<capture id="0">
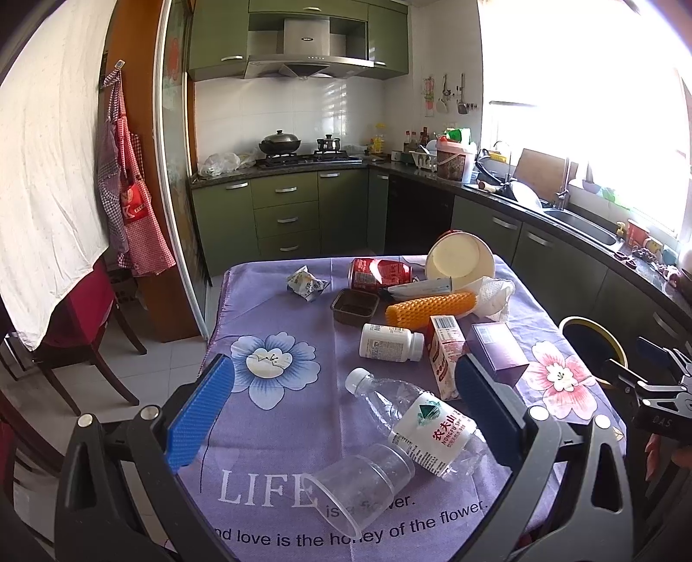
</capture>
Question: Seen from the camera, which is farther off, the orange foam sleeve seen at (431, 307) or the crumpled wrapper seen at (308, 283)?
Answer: crumpled wrapper

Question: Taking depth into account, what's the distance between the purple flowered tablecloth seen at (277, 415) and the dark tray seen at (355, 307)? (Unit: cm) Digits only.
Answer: 22

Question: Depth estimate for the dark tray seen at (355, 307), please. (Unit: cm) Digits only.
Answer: 44

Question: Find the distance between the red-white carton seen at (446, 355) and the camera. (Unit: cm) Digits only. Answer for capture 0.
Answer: 30

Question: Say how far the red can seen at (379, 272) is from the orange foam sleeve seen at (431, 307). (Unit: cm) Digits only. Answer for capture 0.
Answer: 13

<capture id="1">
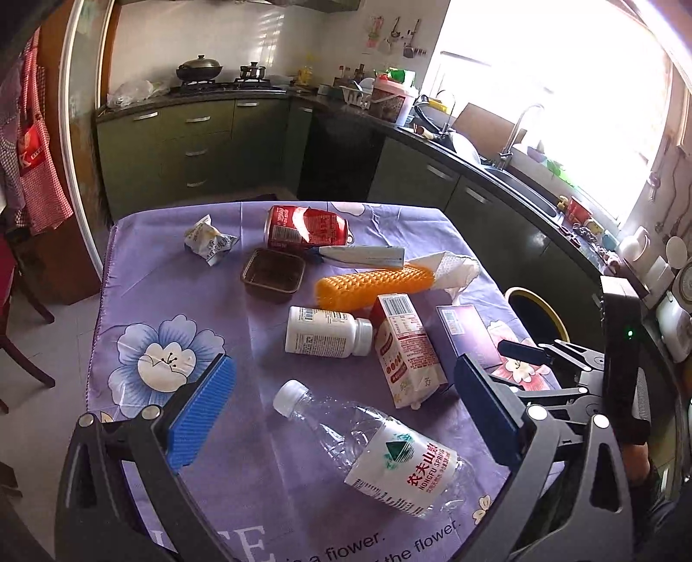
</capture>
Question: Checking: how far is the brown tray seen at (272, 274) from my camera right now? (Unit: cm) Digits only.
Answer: 32

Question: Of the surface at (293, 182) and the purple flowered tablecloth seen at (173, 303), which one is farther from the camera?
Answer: surface at (293, 182)

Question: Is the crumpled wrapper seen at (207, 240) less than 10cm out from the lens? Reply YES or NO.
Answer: NO

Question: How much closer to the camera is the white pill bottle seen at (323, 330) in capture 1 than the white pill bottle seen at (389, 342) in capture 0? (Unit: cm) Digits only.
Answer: 9

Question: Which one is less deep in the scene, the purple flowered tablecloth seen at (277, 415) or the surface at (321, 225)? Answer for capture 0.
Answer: purple flowered tablecloth seen at (277, 415)

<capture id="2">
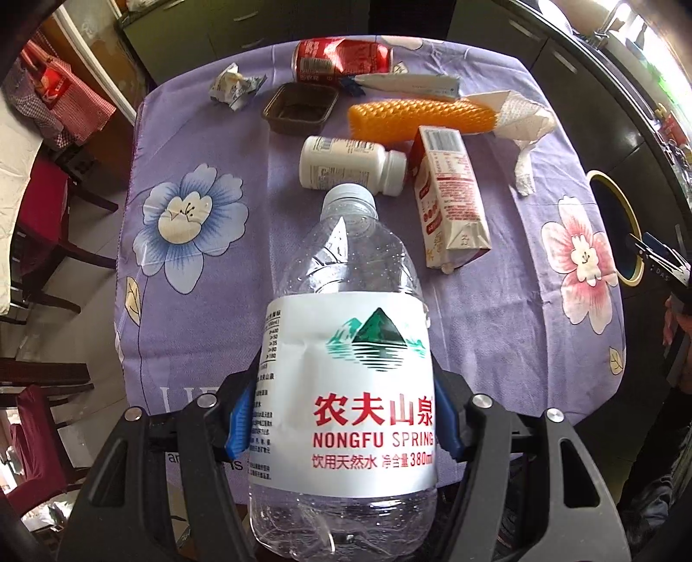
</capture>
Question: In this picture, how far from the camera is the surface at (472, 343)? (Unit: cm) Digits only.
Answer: 20

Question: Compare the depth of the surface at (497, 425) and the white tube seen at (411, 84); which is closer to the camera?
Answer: surface at (497, 425)

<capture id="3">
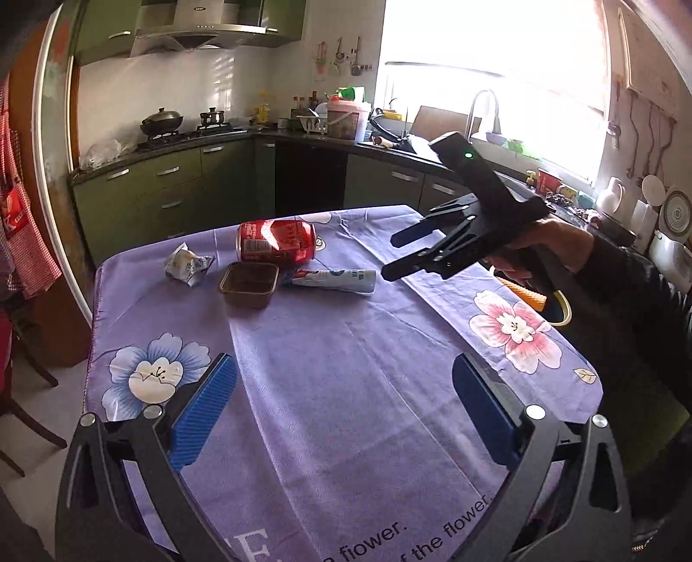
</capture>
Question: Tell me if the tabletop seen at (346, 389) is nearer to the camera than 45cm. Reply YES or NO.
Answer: YES

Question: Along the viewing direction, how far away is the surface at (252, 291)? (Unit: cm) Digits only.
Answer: 33

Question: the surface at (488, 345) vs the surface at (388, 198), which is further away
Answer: surface at (388, 198)

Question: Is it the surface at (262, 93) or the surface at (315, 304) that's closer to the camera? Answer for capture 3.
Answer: surface at (315, 304)

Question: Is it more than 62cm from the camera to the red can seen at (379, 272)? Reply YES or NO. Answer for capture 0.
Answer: NO

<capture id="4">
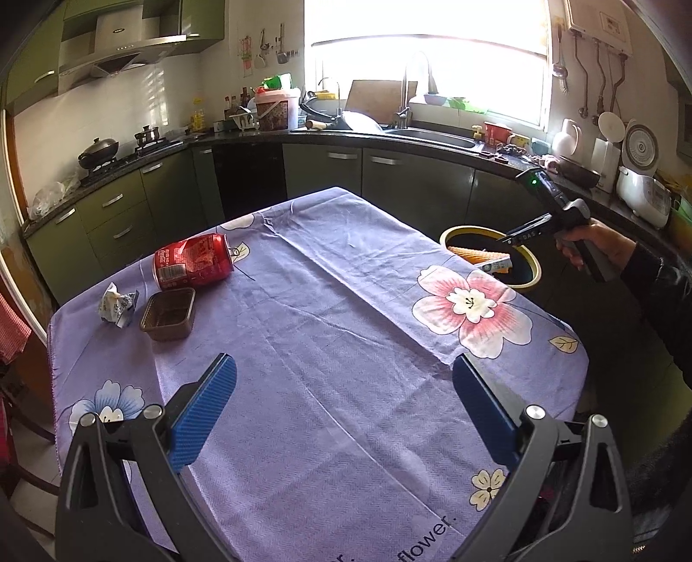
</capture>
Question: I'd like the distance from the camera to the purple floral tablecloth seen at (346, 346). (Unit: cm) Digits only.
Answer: 26

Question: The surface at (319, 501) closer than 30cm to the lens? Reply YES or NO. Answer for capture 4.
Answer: YES

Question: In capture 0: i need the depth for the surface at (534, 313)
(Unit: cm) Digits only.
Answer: 43

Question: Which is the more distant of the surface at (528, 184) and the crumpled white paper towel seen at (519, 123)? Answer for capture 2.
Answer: surface at (528, 184)

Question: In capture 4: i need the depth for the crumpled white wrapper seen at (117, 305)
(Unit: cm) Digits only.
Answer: 26

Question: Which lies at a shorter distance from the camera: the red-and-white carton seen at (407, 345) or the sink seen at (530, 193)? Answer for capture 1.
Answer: red-and-white carton

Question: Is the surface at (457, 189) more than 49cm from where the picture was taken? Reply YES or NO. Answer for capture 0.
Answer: YES

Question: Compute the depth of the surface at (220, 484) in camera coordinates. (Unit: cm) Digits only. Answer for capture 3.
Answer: 14

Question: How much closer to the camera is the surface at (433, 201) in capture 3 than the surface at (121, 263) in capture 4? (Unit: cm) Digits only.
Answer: 30

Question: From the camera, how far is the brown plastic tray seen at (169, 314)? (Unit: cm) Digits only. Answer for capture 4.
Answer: 29

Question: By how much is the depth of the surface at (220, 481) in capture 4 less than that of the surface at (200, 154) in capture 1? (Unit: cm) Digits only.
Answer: 119

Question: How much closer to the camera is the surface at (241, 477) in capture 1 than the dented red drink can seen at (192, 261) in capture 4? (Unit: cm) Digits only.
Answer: 14

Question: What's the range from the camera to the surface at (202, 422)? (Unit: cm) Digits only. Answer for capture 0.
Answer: 7

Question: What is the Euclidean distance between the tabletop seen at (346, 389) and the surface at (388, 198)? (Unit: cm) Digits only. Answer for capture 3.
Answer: 98

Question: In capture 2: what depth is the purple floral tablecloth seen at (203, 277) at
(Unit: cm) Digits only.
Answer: 21

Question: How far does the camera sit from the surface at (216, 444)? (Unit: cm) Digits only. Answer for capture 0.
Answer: 23

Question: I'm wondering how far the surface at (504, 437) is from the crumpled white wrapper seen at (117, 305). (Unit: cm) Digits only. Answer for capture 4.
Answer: 40

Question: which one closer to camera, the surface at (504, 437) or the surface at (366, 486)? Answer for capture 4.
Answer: surface at (504, 437)

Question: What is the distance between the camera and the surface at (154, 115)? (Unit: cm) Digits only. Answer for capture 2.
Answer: 25

